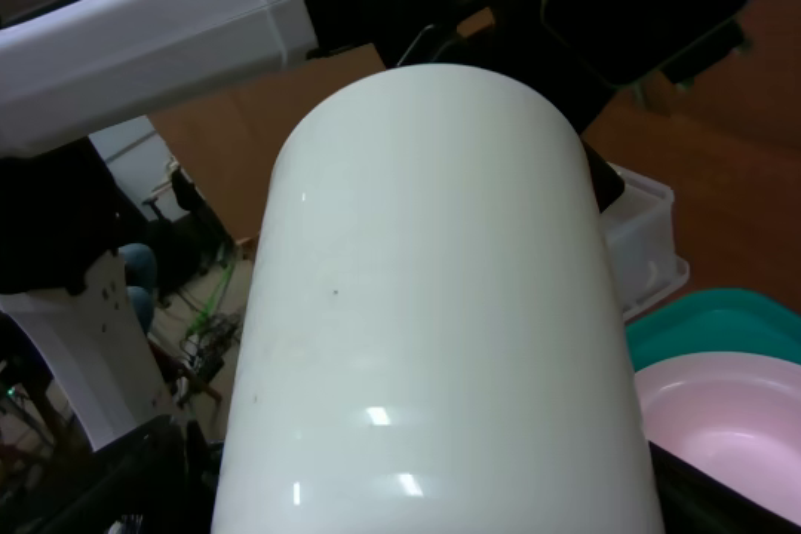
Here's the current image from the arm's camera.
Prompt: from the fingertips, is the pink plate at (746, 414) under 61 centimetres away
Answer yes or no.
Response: Yes.

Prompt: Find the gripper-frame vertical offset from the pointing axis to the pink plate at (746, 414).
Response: 18.2 centimetres down.

